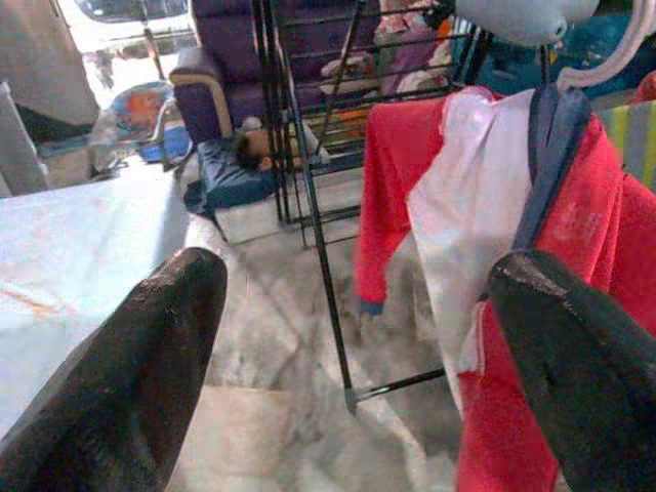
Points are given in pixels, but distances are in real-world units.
how far is it the point at (171, 278) to the point at (572, 410)
Roughly is fine. -> Around 75 millimeters.
how far is it the point at (566, 445) to the point at (29, 302)
Roughly is fine. -> Around 290 millimeters.
how far is it the point at (290, 369) to the point at (130, 405)
Roughly is fine. -> Around 1069 millimeters.
Compared with the point at (290, 369), is the point at (171, 278) closer to the camera? -> Yep.
